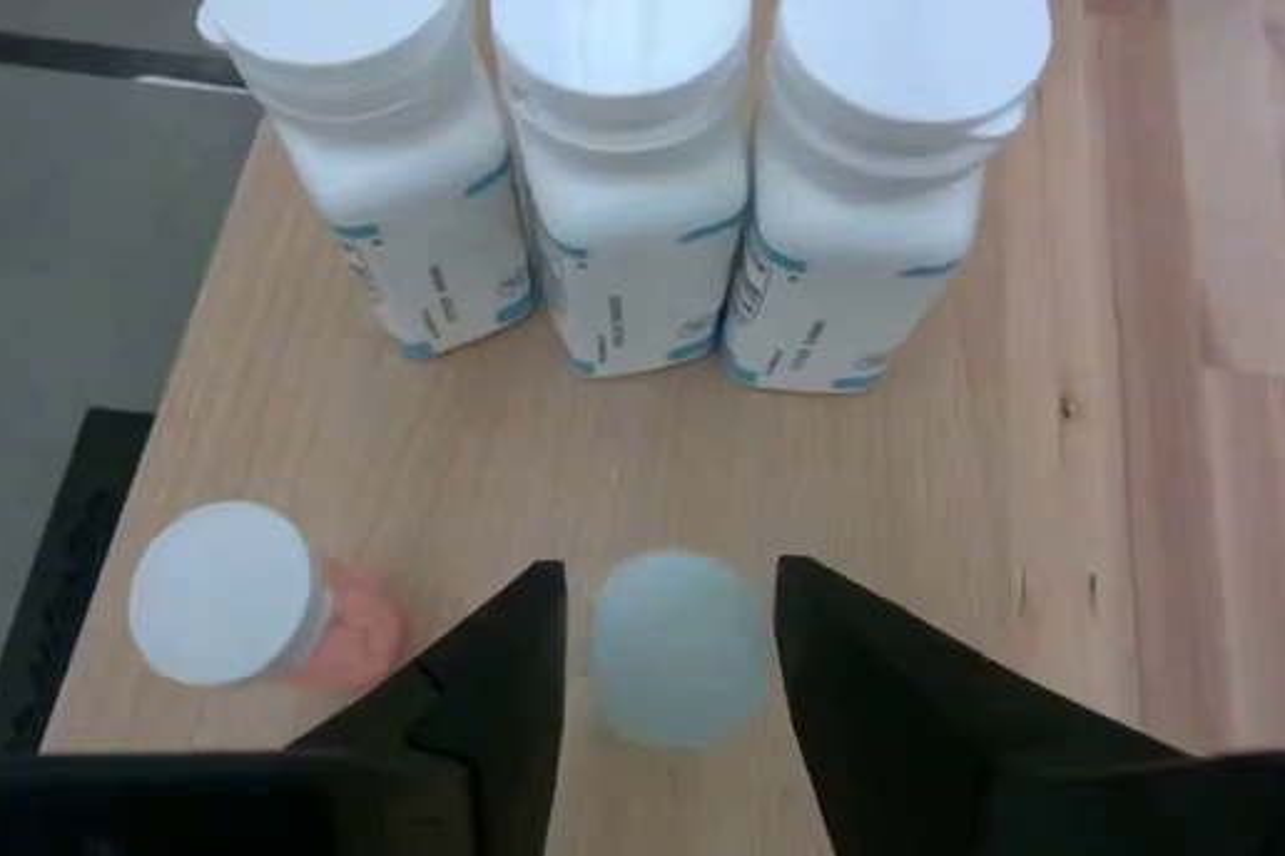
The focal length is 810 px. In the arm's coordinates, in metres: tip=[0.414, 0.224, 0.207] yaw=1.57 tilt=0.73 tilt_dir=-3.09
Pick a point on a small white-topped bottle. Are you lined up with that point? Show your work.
Small white-topped bottle: pixel (364, 73)
Spot straight below the gripper: (670, 598)
Offset right in the picture ~ -0.044 m
Offset up in the picture ~ 0.077 m
Picture right, in the arm's axes = (cos(yaw), sin(yaw)) = (cos(1.57), sin(1.57)) = (0.001, 1.000)
Picture up, in the arm's axes = (-sin(yaw), cos(yaw)) = (-1.000, 0.001)
Move = offset right * picture right + offset up * picture up = -0.044 * (0.001, 1.000) + 0.077 * (-1.000, 0.001) = (-0.077, -0.044) m
Goal = tip + move = (0.414, 0.224) + (-0.077, -0.044) = (0.337, 0.180) m
Distance to move = sqrt((-0.077)**2 + (-0.044)**2) = 0.089 m
Lined up (within 0.02 m)? 0.089 >= 0.02, so no
